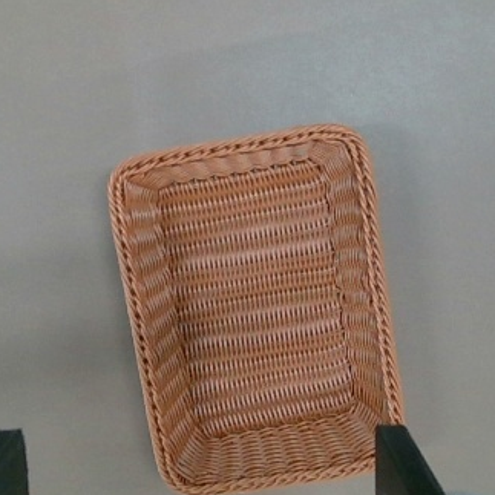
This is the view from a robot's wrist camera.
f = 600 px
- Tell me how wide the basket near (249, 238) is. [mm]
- 243mm
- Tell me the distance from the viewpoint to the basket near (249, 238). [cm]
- 60.6cm
